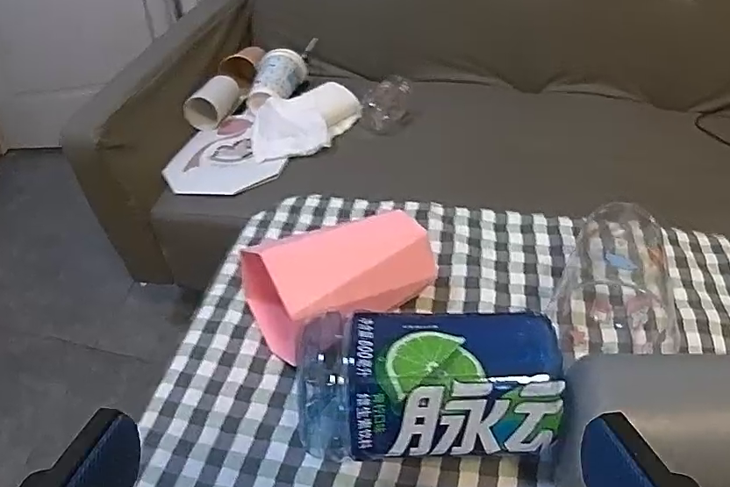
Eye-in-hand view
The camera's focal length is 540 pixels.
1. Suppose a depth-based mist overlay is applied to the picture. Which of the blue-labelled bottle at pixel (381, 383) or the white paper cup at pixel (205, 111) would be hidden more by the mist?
The white paper cup.
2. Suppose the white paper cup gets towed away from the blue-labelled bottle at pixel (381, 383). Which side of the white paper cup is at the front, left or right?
Left.
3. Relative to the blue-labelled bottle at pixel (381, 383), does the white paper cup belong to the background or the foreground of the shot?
The background.
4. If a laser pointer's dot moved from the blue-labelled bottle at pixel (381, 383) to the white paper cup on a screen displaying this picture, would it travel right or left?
Left.
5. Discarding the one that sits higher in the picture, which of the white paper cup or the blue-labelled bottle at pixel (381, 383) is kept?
The blue-labelled bottle.
